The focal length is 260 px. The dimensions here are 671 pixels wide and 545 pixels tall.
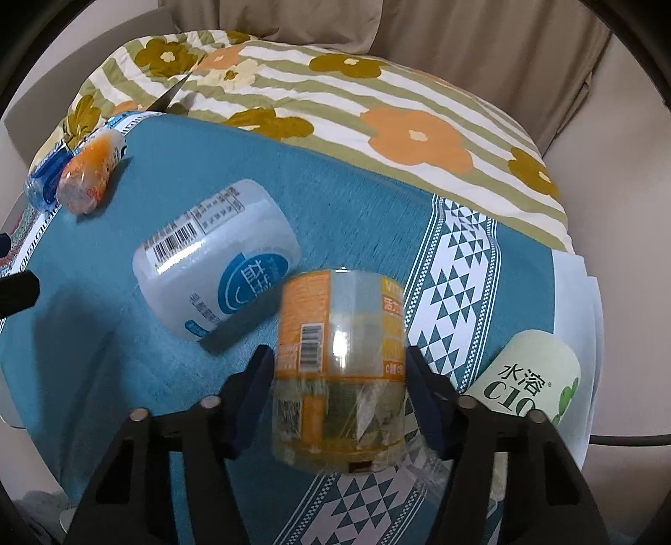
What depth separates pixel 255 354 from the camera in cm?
10.1

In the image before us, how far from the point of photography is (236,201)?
108 mm

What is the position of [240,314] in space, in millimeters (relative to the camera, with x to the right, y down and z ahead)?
(-58, 18, 148)

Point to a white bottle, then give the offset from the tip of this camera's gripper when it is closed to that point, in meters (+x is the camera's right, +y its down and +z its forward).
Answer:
(218, 268), offset (-0.051, -0.044, -0.027)

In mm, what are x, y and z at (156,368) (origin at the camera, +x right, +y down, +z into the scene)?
(-114, 53, 127)

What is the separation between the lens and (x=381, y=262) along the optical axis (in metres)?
0.171

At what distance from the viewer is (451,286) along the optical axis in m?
0.170

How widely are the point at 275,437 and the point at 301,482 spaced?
56 millimetres

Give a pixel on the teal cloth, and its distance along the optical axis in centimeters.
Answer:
(357, 201), 19.0 centimeters

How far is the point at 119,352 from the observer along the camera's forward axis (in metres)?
0.126

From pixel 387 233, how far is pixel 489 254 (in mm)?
90

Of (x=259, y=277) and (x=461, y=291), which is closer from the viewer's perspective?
(x=259, y=277)

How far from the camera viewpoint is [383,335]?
0.096 metres

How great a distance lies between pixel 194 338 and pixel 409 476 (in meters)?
0.144

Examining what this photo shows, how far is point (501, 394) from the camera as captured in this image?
0.095 metres

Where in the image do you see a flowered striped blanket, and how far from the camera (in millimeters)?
[378,97], 576 millimeters

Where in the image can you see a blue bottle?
(44, 176)

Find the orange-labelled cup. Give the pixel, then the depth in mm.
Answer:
[341, 365], 88 mm

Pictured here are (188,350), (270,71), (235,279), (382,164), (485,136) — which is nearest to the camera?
(235,279)

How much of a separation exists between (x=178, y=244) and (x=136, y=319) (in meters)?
0.090

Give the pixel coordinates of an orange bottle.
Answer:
(90, 172)

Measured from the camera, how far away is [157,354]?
0.429ft

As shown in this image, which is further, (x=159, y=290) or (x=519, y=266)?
(x=519, y=266)
